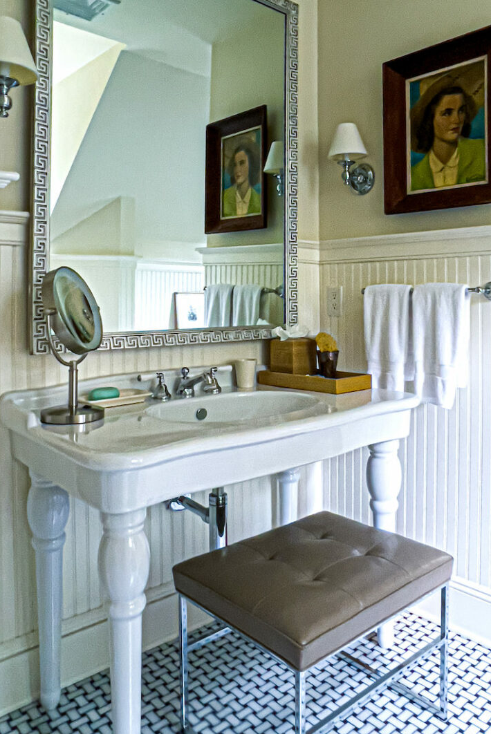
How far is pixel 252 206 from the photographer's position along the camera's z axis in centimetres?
202

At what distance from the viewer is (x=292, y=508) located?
7.13 ft

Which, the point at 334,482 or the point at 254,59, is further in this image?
the point at 334,482

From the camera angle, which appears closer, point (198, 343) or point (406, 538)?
point (406, 538)

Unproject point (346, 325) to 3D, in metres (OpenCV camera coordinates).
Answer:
(0.38, -0.16, 2.31)

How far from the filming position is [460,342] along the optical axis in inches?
73.5

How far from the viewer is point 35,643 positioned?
1643 mm

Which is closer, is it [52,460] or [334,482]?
[52,460]

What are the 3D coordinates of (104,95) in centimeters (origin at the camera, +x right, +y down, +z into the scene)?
(-38, -73, 164)

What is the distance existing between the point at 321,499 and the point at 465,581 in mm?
627

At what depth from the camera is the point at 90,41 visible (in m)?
1.61

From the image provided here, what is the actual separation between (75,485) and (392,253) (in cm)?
140

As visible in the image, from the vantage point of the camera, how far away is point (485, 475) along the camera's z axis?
1.93 metres

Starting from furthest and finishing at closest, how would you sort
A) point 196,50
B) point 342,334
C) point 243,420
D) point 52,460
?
point 342,334
point 196,50
point 243,420
point 52,460

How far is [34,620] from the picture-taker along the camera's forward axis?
1646mm

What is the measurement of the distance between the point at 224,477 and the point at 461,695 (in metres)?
1.00

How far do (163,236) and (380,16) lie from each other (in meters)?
1.13

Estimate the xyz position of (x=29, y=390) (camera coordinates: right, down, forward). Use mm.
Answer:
(-555, 60, 1568)

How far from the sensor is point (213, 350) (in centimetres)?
202

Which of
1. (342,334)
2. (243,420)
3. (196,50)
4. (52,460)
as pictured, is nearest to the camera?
(52,460)

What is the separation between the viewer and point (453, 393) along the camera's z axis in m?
1.89

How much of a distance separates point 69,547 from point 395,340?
3.90 feet

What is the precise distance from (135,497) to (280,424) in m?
0.39
